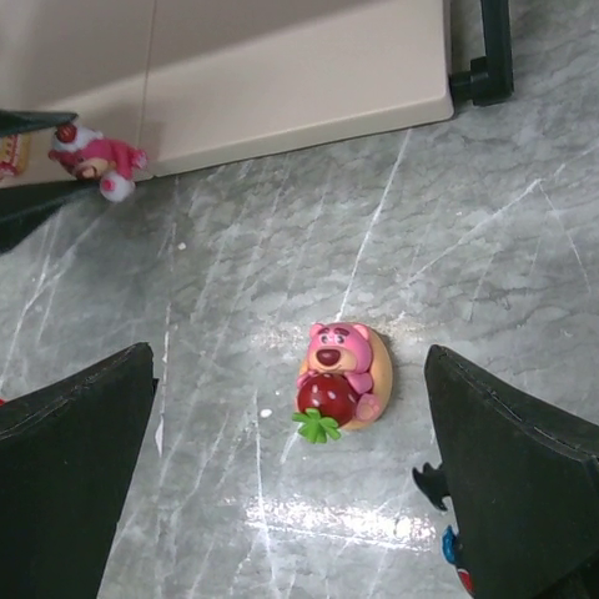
Relative to the gripper, how far over to the left or right is the pink bear toy @ (x=90, y=156) in inches?
It comes to 5.4 inches to the left.

Moving forward 4 inches along where it's aimed, does the hand stay short of the pink bear toy @ (x=90, y=156)? True or false?
true

